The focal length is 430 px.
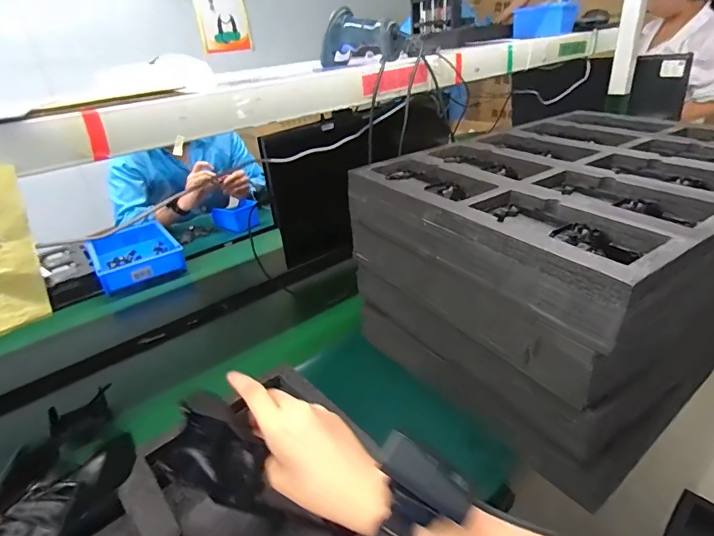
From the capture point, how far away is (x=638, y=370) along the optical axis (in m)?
0.45

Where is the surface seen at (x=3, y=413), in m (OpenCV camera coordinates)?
(-0.620, 0.255, 0.741)

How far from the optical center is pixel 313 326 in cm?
84.6

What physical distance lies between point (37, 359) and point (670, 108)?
66.89 inches

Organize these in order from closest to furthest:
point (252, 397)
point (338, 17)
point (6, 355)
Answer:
point (252, 397)
point (338, 17)
point (6, 355)

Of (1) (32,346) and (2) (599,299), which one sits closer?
(2) (599,299)

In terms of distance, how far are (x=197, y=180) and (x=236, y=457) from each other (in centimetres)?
110.0

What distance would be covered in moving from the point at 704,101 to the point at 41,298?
1955 millimetres

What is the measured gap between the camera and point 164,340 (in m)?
0.89

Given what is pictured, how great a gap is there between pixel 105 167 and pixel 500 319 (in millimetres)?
1366

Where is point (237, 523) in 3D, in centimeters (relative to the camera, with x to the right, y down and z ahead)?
(-13.4, 28.7, 48.1)

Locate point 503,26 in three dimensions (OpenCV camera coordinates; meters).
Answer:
(0.356, -0.587, 1.046)

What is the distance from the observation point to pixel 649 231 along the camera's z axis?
0.44 metres

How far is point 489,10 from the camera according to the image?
2317 mm

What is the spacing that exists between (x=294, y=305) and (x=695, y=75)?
1.57 m

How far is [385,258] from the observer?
675 millimetres

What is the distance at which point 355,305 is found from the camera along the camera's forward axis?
2.867 feet

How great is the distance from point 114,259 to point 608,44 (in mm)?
1461

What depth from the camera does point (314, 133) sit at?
0.94 m

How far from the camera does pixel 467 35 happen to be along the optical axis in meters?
1.02

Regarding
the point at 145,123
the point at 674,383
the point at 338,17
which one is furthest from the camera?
the point at 338,17

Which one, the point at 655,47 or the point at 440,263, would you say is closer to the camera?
the point at 440,263

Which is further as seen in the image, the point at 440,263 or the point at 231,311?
the point at 231,311
